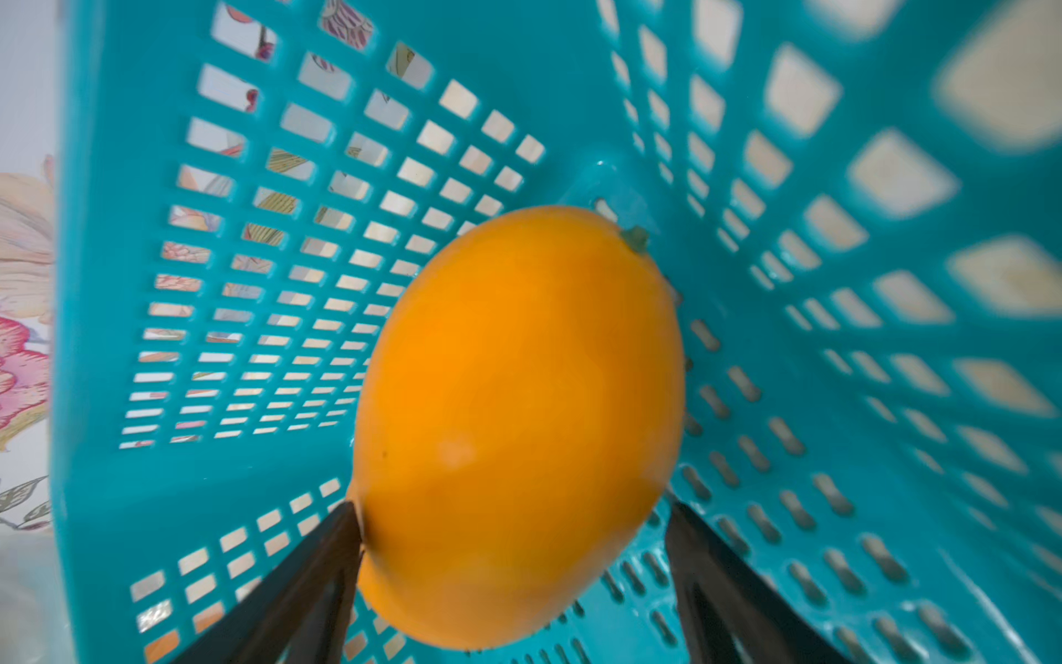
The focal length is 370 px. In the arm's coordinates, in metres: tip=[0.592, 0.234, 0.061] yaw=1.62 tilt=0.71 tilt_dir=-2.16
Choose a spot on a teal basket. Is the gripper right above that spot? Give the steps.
Teal basket: pixel (879, 473)
Going straight down, the gripper lands at: (521, 530)
Error right in the picture ≈ 0.072 m
Error up in the picture ≈ 0.017 m
Picture right, in the arm's axes = (cos(yaw), sin(yaw)) = (cos(1.62), sin(1.62)) = (-0.049, 0.999)
Picture up, in the arm's axes = (-sin(yaw), cos(yaw)) = (-0.999, -0.049)
Move = error right × picture right + error up × picture up = 0.072 × (-0.049, 0.999) + 0.017 × (-0.999, -0.049) = (-0.021, 0.071) m
Target = tip + move = (0.592, 0.234) + (-0.021, 0.071) = (0.571, 0.305) m
Length of the move = √((-0.021)² + 0.071²) = 0.074 m
Lined up (within 0.02 m)? 0.074 ≥ 0.02, so no
